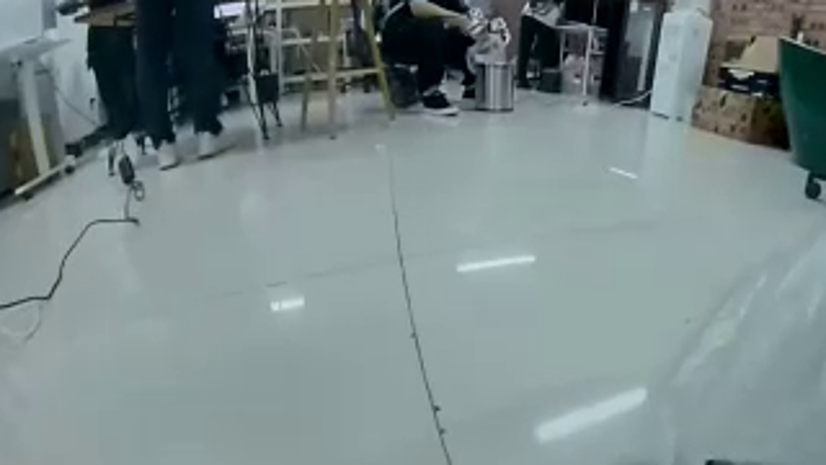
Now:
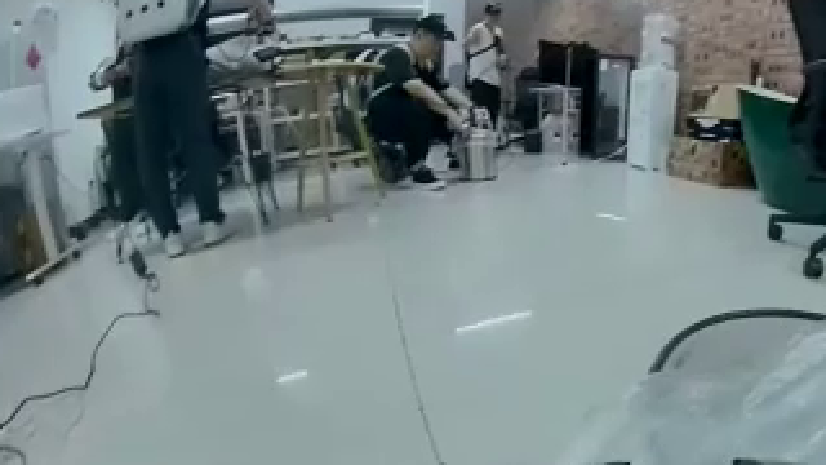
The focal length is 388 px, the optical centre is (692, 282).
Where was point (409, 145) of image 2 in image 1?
[423, 69]
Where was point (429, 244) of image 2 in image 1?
[438, 166]
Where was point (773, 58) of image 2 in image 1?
[816, 15]
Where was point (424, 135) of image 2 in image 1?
[439, 60]
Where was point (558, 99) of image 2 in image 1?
[582, 39]
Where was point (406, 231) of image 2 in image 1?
[414, 156]
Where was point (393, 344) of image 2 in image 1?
[387, 265]
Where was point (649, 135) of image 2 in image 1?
[675, 83]
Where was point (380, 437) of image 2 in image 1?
[360, 373]
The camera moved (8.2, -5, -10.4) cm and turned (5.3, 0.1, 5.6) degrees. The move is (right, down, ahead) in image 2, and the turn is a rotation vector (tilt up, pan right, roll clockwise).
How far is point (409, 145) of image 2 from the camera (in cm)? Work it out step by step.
In image 1: (423, 69)
Lens distortion: too large to triangulate
Depth by eye: about 204.9 cm
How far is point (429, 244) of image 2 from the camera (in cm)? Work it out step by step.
In image 1: (438, 166)
Lens distortion: too large to triangulate
Depth by eye: about 120.2 cm
